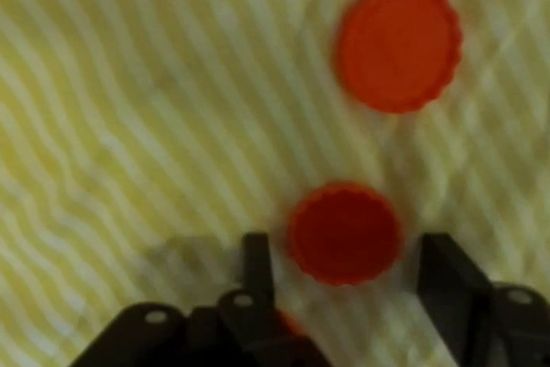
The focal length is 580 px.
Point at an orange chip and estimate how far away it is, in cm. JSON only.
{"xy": [343, 233], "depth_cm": 15.1}
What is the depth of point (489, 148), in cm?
14.7
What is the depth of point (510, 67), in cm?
14.1
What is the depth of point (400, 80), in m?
0.140
